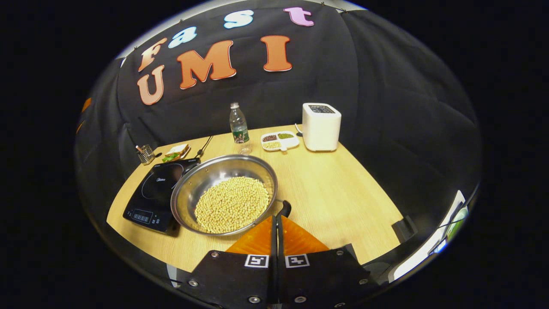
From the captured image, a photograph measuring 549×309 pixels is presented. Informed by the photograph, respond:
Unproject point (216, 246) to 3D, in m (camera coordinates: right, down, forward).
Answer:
(-0.127, 0.214, 0.217)

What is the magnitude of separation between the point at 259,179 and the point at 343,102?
32.46 inches

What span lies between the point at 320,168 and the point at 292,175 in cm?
9.4

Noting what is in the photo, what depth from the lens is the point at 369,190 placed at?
0.990ft

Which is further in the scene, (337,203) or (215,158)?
(215,158)

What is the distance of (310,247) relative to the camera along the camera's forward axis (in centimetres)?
7.9

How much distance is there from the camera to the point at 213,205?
12.11 inches

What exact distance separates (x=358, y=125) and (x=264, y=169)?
81.7 centimetres

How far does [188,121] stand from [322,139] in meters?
0.827

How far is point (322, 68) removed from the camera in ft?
2.123

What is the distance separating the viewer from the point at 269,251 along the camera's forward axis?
3.06 inches

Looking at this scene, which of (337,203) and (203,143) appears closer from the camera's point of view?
(337,203)

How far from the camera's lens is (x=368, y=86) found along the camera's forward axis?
0.610 metres

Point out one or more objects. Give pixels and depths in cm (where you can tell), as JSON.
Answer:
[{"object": "bottle", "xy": [239, 127], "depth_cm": 47.7}, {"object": "cooktop", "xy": [156, 195]}, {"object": "sandwich", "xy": [177, 152], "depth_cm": 56.1}, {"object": "white box", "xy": [321, 126], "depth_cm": 44.1}, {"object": "pot", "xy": [225, 195], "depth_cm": 33.9}, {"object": "counter", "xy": [334, 189], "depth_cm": 33.3}]

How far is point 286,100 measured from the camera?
2.575 feet

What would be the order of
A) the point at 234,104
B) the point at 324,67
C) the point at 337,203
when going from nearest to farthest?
the point at 337,203, the point at 234,104, the point at 324,67

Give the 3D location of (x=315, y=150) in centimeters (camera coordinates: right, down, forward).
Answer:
(15.0, -3.2, 49.7)

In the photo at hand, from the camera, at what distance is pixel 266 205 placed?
29.7 cm
